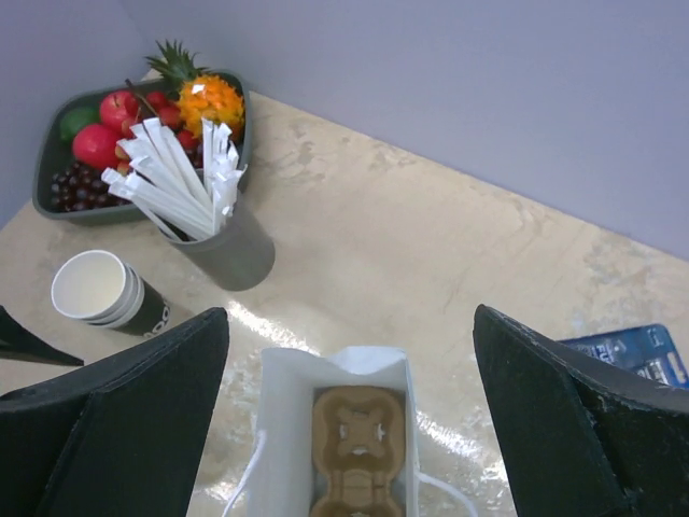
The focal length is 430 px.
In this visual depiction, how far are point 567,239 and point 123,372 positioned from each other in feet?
2.028

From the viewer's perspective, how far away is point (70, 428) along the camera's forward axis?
0.067m

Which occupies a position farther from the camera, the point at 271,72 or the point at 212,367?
the point at 271,72

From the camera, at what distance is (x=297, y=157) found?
2.310 ft

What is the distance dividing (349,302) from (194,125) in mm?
367

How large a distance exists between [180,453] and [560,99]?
1.669ft

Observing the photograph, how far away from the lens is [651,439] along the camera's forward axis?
0.060m

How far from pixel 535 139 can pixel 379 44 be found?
0.760 ft

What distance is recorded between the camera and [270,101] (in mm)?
760

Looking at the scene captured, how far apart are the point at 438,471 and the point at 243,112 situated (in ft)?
1.942

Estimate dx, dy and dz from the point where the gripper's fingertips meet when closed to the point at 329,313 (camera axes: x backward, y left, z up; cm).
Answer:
(-44.1, 3.1, -5.0)

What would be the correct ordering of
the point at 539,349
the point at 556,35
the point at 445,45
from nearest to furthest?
the point at 539,349, the point at 556,35, the point at 445,45

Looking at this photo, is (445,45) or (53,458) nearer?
(53,458)

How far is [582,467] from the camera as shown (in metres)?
0.078

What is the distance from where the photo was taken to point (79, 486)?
0.228 ft

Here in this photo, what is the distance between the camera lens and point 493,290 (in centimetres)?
57.7

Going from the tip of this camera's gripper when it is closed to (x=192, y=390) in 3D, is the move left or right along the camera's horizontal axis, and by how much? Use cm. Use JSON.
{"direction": "left", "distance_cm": 4.3}

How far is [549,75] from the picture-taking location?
450mm

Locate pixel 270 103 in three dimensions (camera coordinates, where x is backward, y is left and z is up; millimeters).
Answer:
(-758, 148, 289)

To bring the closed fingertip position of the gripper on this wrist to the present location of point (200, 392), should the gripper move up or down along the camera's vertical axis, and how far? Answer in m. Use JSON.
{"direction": "down", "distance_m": 0.019}

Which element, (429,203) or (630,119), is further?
(429,203)

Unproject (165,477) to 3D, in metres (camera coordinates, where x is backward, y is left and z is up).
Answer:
(-0.100, 0.045, -0.051)

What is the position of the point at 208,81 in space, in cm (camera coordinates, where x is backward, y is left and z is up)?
(-65.1, 22.4, 28.4)

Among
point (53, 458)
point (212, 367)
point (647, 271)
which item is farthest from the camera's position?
point (647, 271)

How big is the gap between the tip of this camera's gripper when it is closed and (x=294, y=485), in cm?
31.5

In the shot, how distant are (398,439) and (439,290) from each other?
0.205m

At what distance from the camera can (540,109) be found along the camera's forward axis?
0.490 metres
